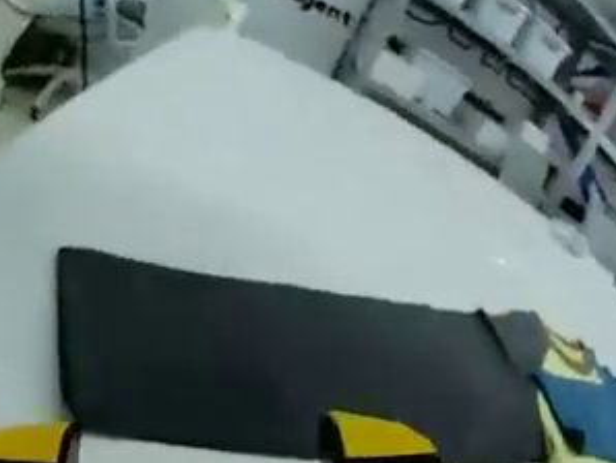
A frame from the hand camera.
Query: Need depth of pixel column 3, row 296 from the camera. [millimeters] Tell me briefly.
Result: Pixel column 3, row 296 has a depth from the camera of 141mm.
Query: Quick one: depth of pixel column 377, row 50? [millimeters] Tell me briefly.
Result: In camera coordinates, pixel column 377, row 50 has a depth of 2014mm.
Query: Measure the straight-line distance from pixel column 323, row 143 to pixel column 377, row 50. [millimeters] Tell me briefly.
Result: The actual distance between pixel column 323, row 143 and pixel column 377, row 50 is close to 1711mm.
